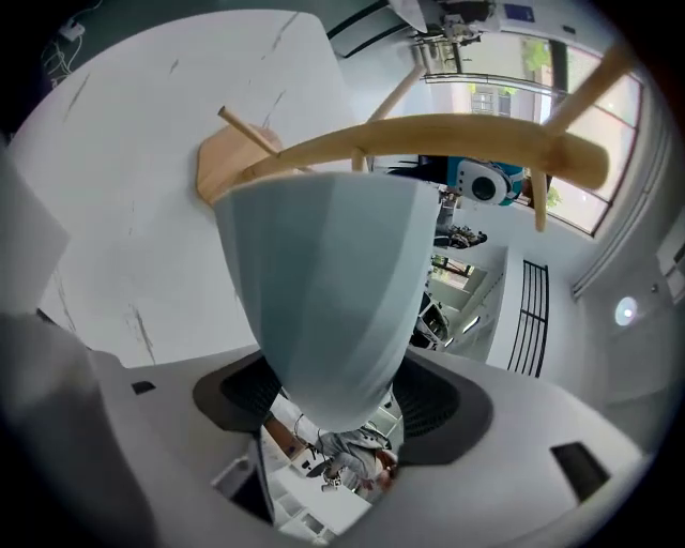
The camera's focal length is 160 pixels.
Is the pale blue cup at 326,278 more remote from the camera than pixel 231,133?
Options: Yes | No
No

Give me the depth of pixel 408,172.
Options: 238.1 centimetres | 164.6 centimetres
164.6 centimetres

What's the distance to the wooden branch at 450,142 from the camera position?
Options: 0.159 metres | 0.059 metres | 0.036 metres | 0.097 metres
0.059 metres

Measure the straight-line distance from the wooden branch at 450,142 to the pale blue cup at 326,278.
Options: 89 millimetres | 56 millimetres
89 millimetres

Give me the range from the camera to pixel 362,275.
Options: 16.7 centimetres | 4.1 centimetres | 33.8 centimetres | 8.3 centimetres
4.1 centimetres

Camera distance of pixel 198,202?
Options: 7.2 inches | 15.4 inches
7.2 inches

